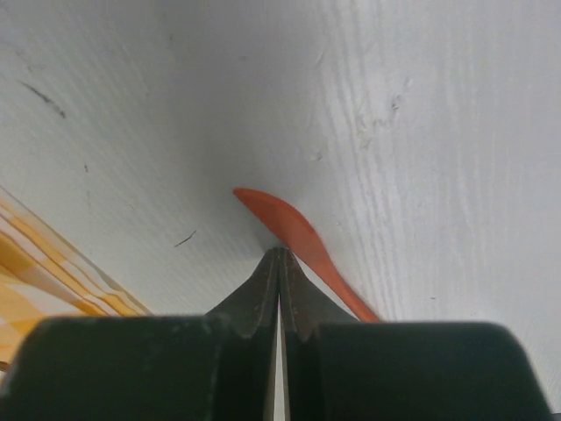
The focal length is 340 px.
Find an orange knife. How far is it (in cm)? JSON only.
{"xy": [294, 226], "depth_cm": 14.0}
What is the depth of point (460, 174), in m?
0.126
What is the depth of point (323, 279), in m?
0.164
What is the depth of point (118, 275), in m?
0.156
